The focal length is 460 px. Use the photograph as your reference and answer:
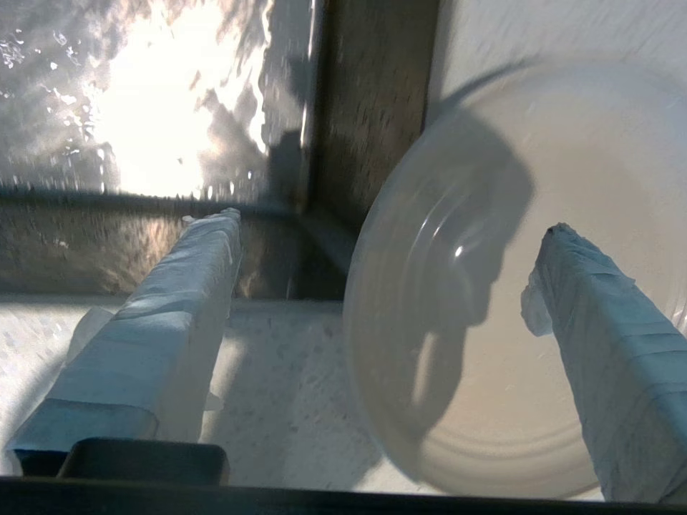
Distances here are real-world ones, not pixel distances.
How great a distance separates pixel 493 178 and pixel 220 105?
0.839 ft

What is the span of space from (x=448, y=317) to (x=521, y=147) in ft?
0.275

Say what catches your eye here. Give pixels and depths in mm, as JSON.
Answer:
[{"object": "cream-white plate", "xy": [602, 199], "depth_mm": 216}]

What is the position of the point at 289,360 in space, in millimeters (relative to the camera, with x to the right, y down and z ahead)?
(-24, 46, 207)

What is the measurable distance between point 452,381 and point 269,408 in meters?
0.085

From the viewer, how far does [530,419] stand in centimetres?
21.6

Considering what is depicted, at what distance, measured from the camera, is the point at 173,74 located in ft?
1.200

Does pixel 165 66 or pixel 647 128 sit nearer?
pixel 647 128

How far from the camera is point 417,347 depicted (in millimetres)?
208

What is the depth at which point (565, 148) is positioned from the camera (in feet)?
0.689

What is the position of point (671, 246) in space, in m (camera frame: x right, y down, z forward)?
(0.158, -0.005, 0.218)

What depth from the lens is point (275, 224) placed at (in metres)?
0.377

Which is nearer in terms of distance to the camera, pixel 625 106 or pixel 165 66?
pixel 625 106

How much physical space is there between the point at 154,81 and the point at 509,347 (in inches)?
12.83

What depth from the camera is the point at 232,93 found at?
0.379 metres

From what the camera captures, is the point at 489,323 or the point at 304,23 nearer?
the point at 489,323

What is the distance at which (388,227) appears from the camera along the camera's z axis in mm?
192

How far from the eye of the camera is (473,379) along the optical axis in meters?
0.215
